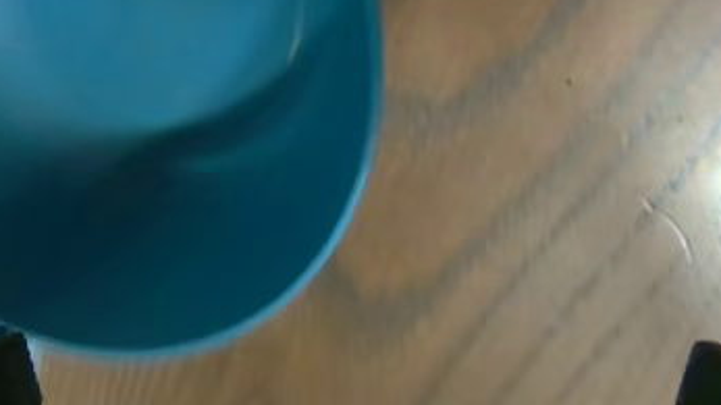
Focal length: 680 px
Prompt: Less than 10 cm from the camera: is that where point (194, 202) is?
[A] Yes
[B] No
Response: B

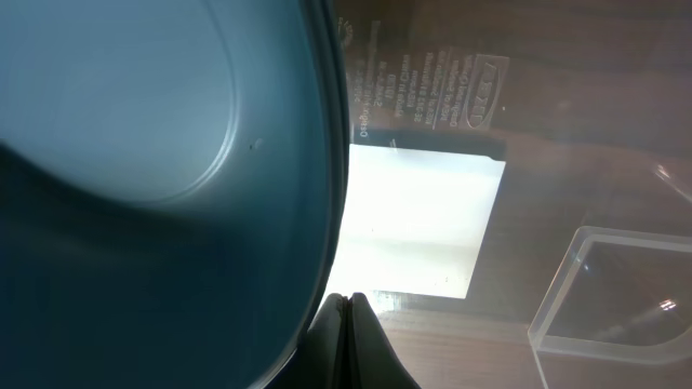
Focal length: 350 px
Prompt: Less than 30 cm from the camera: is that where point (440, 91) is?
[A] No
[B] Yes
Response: B

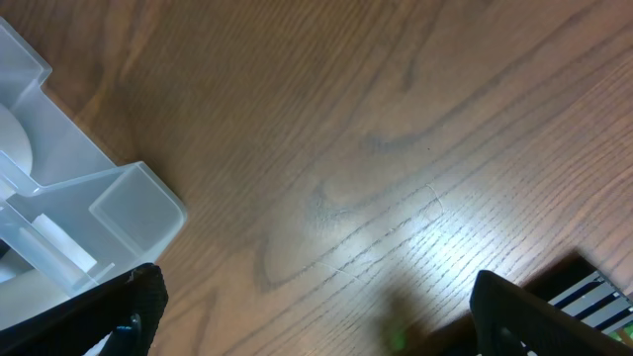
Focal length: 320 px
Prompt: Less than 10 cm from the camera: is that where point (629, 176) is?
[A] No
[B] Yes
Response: A

